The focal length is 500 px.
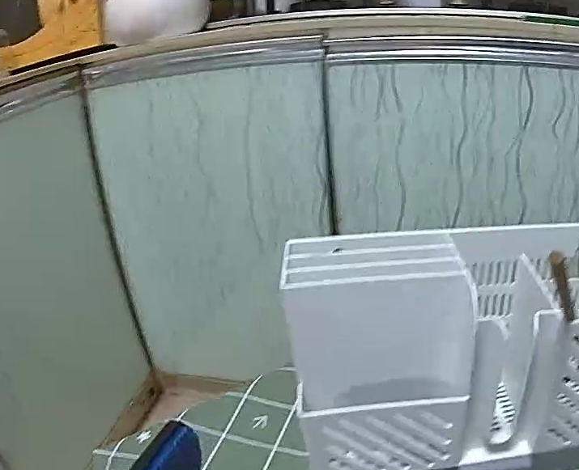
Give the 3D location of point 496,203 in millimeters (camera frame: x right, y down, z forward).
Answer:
(309, -52, 703)

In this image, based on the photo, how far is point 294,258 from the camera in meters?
0.301

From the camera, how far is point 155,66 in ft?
2.563

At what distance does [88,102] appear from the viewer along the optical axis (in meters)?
0.844

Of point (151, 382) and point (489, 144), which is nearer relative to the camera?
point (489, 144)

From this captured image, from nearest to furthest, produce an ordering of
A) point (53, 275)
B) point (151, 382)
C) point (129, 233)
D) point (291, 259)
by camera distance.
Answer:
point (291, 259), point (53, 275), point (129, 233), point (151, 382)

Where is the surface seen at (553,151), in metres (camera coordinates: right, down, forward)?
(0.374, -0.130, 0.642)

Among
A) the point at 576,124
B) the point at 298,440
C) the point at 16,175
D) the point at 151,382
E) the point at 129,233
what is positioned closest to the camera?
the point at 298,440

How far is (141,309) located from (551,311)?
0.900 m

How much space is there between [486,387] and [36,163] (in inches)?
29.88

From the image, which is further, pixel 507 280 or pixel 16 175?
pixel 16 175

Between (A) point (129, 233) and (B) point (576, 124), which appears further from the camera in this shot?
(A) point (129, 233)

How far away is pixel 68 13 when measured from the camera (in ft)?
3.210

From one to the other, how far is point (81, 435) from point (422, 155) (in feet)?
2.581

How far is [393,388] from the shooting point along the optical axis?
0.979ft

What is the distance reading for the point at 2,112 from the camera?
2.190ft

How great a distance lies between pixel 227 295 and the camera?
929 mm

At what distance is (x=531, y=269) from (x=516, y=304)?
36mm

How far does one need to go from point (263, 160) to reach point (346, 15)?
0.850ft

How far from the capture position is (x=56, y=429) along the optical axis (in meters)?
0.778

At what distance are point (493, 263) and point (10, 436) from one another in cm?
75.3

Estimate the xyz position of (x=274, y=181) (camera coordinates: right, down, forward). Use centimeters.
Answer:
(-2.5, -8.6, 80.0)

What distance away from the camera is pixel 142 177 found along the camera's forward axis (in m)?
0.876
